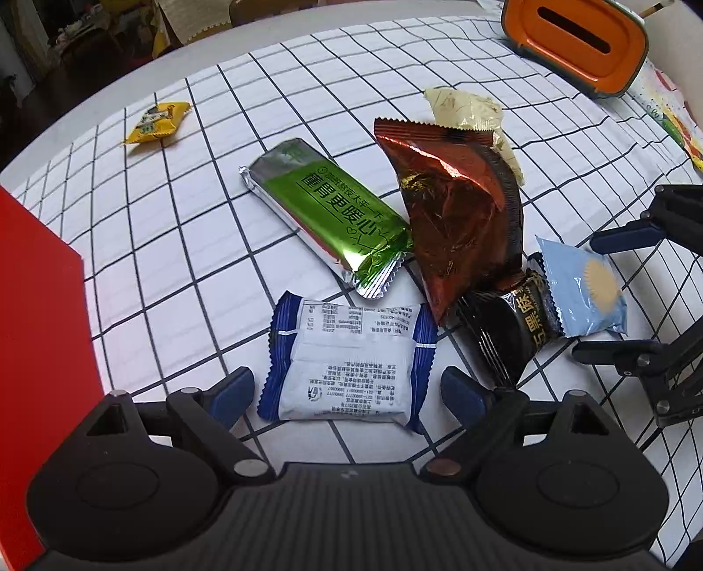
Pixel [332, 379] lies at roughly 146 millimeters from the camera.
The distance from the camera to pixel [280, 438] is 149 millimeters.
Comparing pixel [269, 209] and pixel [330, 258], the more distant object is pixel [269, 209].
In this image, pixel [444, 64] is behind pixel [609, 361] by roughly 143 millimeters.
